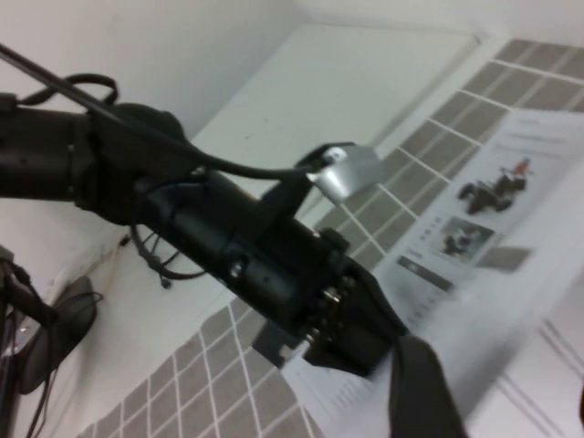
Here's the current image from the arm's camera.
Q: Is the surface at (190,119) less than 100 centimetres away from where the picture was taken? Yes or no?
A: No
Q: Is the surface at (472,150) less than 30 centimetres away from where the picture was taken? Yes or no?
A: No
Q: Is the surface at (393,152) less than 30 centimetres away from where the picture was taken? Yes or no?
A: No
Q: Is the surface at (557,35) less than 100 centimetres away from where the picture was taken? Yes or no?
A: Yes
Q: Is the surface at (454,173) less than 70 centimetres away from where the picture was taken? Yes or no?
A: Yes
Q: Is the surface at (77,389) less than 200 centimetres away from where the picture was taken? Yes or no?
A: Yes
